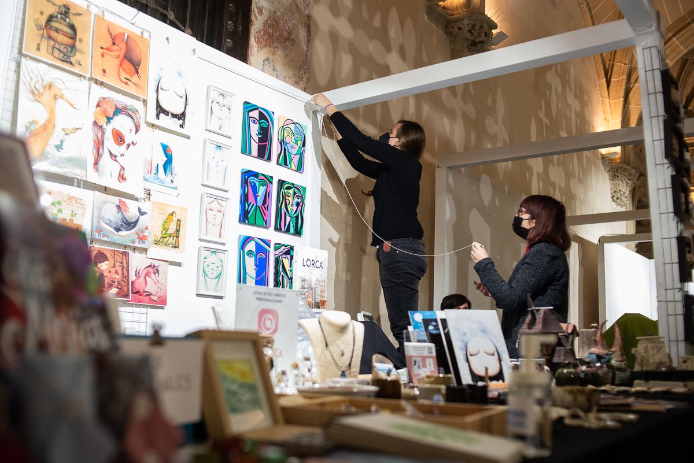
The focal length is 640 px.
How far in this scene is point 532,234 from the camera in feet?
10.6

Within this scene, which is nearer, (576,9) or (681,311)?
(681,311)

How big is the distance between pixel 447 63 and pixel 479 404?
3166 millimetres

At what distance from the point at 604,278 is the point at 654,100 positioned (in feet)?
22.2

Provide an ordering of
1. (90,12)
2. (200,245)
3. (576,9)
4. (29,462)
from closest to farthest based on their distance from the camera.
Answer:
(29,462), (90,12), (200,245), (576,9)

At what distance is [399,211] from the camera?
4.48 meters

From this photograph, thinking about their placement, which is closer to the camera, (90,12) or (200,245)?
(90,12)

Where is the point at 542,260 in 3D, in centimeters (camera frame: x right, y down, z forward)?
(95, 14, 309)

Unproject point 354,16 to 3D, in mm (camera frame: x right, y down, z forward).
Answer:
(69, -1893, 5613)

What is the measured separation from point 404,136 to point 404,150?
100 mm

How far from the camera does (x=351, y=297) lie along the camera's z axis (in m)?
5.27

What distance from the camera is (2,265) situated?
69cm

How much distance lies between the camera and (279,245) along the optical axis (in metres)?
4.08

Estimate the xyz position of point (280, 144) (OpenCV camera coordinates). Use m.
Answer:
(-0.44, -0.57, 4.18)

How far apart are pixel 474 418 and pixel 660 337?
240cm

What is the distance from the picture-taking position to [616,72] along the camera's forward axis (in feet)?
42.0

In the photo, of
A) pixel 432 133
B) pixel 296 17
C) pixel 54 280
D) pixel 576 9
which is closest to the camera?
pixel 54 280

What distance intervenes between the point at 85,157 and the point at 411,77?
7.59 ft

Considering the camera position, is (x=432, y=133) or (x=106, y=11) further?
(x=432, y=133)

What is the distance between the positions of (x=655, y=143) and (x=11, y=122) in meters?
3.19

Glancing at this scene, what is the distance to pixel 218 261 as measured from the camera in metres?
3.59

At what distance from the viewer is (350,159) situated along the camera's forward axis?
4.69 meters

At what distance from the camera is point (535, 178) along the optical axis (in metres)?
9.24
